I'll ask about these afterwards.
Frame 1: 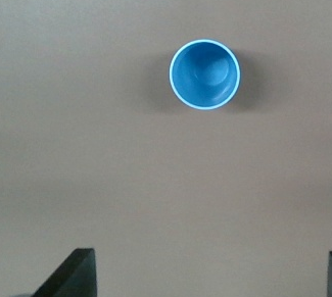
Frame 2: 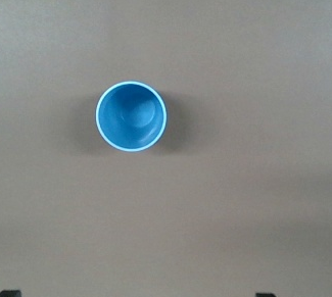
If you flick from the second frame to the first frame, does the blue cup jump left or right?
Right
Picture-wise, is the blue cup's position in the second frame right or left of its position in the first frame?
Left
